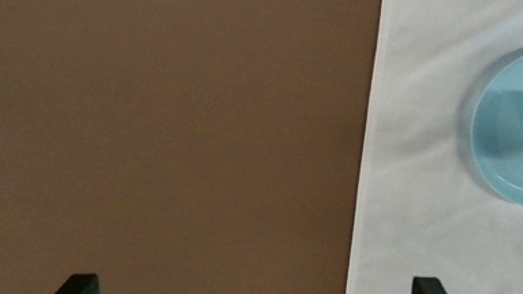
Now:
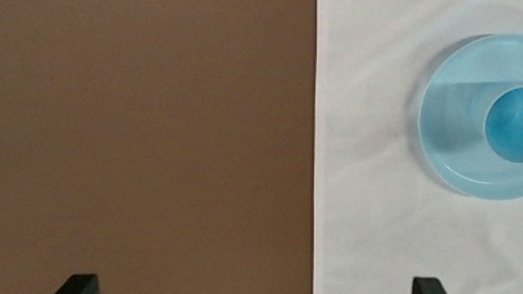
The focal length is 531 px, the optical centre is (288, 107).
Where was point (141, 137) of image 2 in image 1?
[193, 116]
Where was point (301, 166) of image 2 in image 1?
[348, 158]
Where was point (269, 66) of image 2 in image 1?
[328, 57]
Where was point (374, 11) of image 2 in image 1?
[439, 12]
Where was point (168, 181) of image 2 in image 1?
[216, 161]
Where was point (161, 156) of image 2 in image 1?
[212, 136]
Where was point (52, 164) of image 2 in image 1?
[103, 135]
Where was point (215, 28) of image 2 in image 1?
[277, 14]
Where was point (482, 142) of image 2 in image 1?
out of view
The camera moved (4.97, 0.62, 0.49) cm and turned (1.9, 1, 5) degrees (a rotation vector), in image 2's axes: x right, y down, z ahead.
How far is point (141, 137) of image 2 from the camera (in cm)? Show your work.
In image 1: (193, 116)
Lens distortion: small
With the camera's turn undone = (193, 116) rotated by (-1.9, -1, -5) degrees = (185, 142)
Shift in x = 185 - 141 = 44 px
Pixels from centre = 185 - 288 = -103 px
Depth = (focal length · move right - pixels from centre · move ahead) / shift = (531 · 4.97 - (-103) · 0.49) / 44 = (2639.07 - (-50.47)) / 44 = 2689.54 / 44 = 61.1 cm
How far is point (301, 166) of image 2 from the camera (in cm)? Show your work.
In image 1: (348, 158)
Lens distortion: small
With the camera's turn undone = (348, 158) rotated by (-1.9, -1, -5) degrees = (344, 171)
Shift in x = 344 - 301 = 43 px
Pixels from centre = 344 - 288 = 56 px
Depth = (focal length · move right - pixels from centre · move ahead) / shift = (531 · 4.97 - 56 · 0.49) / 43 = (2639.07 - 27.44) / 43 = 2611.63 / 43 = 60.7 cm
